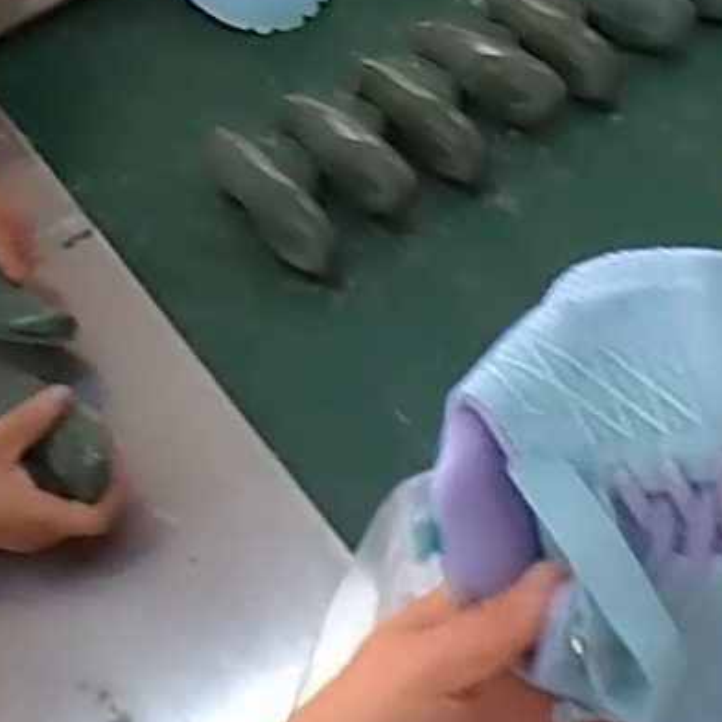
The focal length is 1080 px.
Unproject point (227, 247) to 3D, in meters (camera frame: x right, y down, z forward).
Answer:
(-0.109, -0.094, 0.897)

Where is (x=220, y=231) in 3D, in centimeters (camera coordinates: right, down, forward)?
(-11.7, -10.9, 91.0)

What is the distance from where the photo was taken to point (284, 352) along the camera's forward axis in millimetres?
843

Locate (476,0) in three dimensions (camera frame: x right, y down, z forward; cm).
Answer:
(11.4, -35.9, 105.3)

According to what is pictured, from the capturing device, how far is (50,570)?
0.758 meters

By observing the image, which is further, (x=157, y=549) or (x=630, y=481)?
(x=157, y=549)

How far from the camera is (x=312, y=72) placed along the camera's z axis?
1.034 meters

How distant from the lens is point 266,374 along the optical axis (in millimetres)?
831

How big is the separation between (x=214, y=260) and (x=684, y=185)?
0.395 meters

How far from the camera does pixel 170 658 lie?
0.695 metres

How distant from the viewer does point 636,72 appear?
974mm

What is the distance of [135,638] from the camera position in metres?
0.705

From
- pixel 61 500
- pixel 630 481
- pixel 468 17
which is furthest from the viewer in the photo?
pixel 468 17

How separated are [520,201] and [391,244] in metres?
0.118

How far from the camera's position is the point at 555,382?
33.2cm

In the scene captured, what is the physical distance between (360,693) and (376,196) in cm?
58.5

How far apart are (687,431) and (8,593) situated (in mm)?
558

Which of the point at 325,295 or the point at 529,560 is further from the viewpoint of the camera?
the point at 325,295

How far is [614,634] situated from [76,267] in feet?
2.185

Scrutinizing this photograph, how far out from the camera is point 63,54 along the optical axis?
42.32 inches

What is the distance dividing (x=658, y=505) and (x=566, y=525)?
0.029 meters

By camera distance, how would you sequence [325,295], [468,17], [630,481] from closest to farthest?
1. [630,481]
2. [325,295]
3. [468,17]

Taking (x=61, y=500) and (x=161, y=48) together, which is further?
(x=161, y=48)
